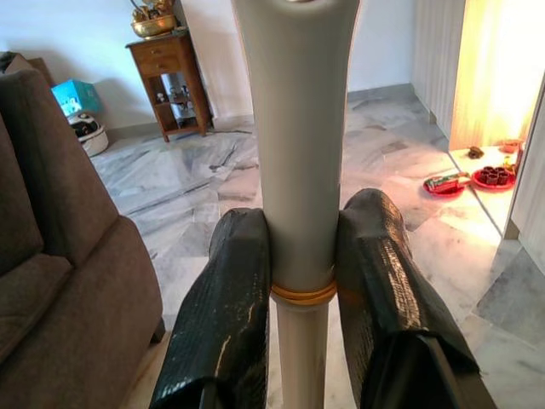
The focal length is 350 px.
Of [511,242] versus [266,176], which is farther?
[511,242]

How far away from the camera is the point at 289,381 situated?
0.13 meters

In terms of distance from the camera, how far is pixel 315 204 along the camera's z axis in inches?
3.34

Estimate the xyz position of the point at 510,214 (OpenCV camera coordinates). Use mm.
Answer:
(757, 37, 1106)

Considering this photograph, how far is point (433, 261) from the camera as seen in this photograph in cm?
112.7

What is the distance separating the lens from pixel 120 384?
826 millimetres

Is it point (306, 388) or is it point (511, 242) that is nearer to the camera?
point (306, 388)

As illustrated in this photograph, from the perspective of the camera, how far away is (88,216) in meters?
0.80

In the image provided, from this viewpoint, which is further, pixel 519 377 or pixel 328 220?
pixel 519 377

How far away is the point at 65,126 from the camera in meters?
0.80

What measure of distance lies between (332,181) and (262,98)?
27 millimetres

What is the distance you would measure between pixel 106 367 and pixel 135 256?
10.22 inches

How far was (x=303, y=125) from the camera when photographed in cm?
7.3

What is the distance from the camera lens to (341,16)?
6.3cm

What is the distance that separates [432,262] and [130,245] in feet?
3.00

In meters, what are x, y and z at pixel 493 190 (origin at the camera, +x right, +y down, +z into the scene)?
(0.850, -0.048, 1.339)

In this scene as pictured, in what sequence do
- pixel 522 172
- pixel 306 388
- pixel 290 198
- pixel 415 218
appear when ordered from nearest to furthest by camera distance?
pixel 290 198 < pixel 306 388 < pixel 522 172 < pixel 415 218

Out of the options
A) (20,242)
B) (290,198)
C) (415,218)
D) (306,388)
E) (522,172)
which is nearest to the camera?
(290,198)

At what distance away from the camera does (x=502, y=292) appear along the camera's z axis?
3.229 feet

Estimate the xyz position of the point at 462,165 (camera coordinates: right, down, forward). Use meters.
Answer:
(0.832, -0.165, 1.526)

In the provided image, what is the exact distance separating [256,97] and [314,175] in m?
0.02

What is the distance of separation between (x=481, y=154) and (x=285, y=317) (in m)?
1.74

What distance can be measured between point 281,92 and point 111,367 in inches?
35.91
